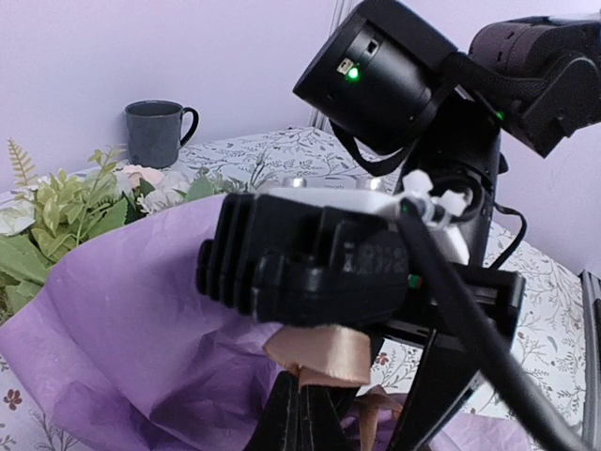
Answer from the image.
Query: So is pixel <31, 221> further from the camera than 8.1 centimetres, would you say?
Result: yes
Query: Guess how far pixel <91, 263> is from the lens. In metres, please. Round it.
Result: ~0.12 metres
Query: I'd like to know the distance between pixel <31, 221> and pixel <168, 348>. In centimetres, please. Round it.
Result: ~16 centimetres
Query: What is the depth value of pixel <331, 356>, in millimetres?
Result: ~70 millimetres
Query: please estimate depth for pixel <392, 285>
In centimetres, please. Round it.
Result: ~8 centimetres
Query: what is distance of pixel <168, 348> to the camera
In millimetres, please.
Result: ~115 millimetres
